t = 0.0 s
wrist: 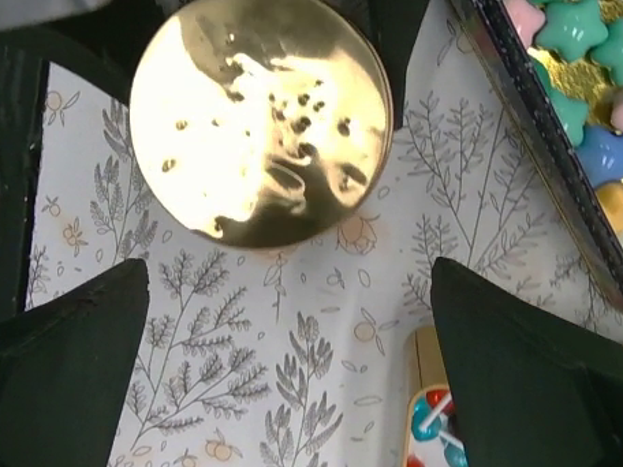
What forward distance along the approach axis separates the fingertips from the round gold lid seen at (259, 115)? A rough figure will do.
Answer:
4 cm
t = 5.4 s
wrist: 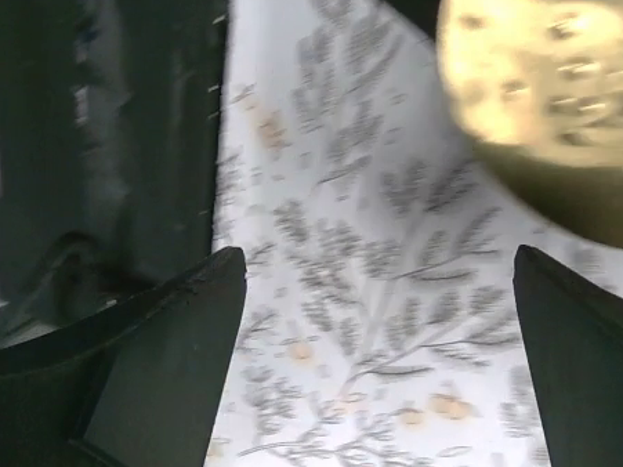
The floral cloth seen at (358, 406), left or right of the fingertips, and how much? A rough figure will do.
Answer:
left by 1 cm
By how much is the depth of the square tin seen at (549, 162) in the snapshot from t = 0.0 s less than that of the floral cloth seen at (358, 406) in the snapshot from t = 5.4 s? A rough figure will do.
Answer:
5 cm
